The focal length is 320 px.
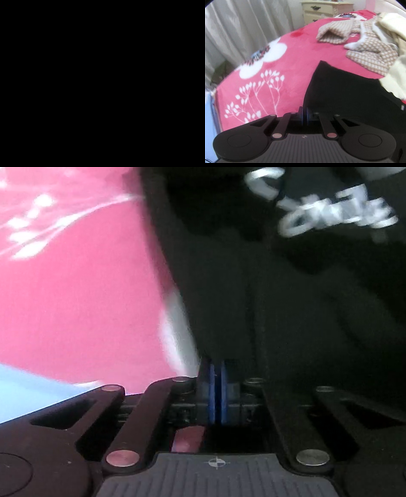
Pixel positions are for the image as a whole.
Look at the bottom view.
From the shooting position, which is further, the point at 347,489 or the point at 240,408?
the point at 240,408

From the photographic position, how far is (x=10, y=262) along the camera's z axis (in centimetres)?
20.4

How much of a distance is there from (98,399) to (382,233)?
316 mm

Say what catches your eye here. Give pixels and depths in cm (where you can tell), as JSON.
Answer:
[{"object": "pink floral blanket", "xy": [16, 248], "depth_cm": 20.9}, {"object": "black T-shirt", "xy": [324, 283]}]

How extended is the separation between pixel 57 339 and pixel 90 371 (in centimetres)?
3.1

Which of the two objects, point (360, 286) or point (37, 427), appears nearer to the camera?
point (37, 427)

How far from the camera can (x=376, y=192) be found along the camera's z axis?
0.312 metres

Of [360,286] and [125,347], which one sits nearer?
[125,347]

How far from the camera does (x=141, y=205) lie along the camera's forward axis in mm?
252

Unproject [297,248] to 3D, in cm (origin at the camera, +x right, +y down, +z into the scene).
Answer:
(8.1, -7.1, 26.0)

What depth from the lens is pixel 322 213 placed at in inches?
11.08

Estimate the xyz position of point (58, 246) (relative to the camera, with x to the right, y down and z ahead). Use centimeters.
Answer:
(-11.0, -6.1, 21.9)

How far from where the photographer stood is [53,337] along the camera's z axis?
0.635 feet

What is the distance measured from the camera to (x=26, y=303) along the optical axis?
0.197m

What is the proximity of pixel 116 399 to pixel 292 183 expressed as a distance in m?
0.287

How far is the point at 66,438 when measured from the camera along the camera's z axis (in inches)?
2.74

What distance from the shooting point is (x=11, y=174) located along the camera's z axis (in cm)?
23.6

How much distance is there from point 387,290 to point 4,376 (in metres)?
0.307
